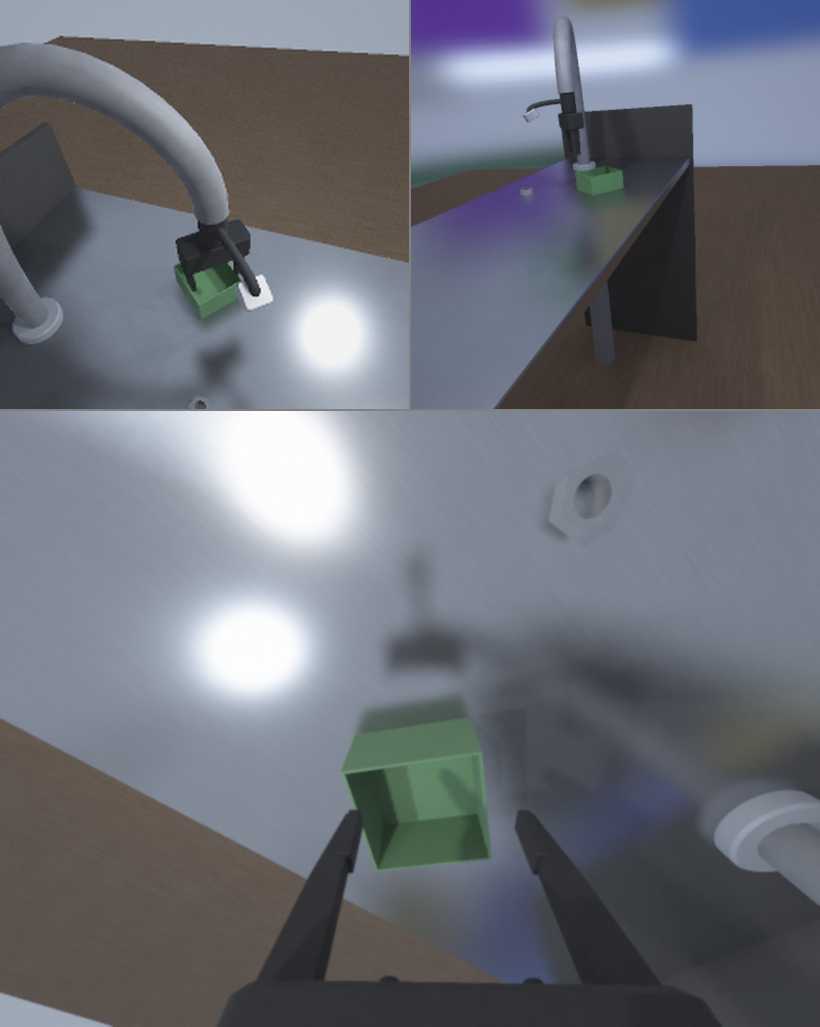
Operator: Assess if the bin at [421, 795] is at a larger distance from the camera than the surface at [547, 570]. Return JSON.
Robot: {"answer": true}
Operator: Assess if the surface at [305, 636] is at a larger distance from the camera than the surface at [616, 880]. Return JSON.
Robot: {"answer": false}
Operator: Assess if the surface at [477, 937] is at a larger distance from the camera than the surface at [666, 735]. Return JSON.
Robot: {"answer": true}
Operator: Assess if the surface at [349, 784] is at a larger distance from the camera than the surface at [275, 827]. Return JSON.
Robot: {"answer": false}
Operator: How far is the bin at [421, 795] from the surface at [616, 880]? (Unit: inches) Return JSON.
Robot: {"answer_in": 10.0}
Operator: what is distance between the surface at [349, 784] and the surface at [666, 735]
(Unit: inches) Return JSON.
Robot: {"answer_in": 10.5}
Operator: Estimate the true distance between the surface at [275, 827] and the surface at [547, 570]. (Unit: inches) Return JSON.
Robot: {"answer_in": 13.2}
